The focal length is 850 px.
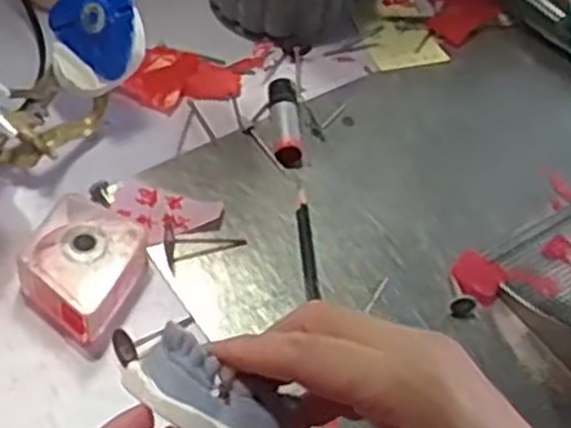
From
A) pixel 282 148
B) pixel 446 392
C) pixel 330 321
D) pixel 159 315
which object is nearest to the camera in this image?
pixel 446 392

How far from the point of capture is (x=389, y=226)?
503 mm

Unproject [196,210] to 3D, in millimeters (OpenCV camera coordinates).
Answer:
(-51, -2, 486)

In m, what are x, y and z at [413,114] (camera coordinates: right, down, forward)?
(0.084, -0.067, 0.574)

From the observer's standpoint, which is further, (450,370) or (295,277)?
(295,277)

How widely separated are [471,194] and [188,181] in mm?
170

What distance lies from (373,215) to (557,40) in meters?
0.221

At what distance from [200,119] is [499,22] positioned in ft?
0.820

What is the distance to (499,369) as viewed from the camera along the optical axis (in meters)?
0.467

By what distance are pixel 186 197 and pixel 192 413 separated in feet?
0.666

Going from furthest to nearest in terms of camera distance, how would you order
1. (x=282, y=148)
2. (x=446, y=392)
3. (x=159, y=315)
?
1. (x=282, y=148)
2. (x=159, y=315)
3. (x=446, y=392)

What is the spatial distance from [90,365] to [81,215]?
86 mm

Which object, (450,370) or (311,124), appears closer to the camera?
(450,370)

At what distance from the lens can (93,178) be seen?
495mm

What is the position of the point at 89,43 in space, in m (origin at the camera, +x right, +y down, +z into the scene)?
(-0.117, -0.102, 0.494)

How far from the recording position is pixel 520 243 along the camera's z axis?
0.501 meters

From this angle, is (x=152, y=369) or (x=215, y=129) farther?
(x=215, y=129)

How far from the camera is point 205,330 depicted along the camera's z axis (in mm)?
445

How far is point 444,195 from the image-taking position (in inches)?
20.66

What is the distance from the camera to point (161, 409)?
313 millimetres

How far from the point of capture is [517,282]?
47.9 centimetres

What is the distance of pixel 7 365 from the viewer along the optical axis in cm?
41.5

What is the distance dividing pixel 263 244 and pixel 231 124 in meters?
0.097
